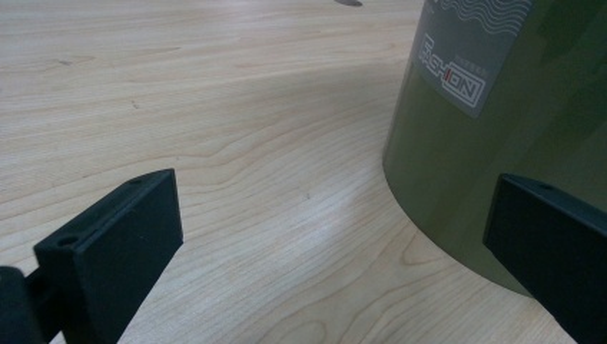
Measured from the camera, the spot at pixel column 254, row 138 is 8.4 in away.
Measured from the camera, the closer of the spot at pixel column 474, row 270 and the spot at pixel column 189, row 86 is the spot at pixel column 474, row 270.
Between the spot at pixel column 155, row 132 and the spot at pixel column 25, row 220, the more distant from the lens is the spot at pixel column 155, row 132.
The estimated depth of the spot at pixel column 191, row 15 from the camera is 14.6 in.
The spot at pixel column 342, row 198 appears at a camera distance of 7.2 in.
